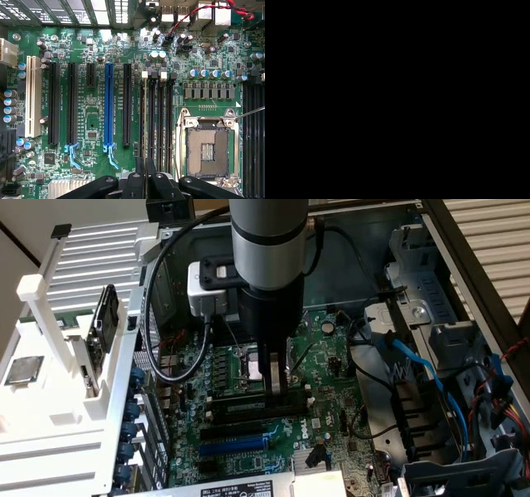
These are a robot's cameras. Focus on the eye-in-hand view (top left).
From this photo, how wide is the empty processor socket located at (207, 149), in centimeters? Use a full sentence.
The width across the empty processor socket located at (207, 149) works out to 4.8 cm.
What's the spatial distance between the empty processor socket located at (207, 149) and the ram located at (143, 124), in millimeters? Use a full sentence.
The distance separating the empty processor socket located at (207, 149) and the ram located at (143, 124) is roughly 83 mm.
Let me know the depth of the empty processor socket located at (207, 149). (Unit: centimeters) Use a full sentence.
From where the picture was taken, the empty processor socket located at (207, 149) is about 19.2 cm away.
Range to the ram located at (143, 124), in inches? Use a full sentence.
The camera sees the ram located at (143, 124) at a depth of 7.4 in.
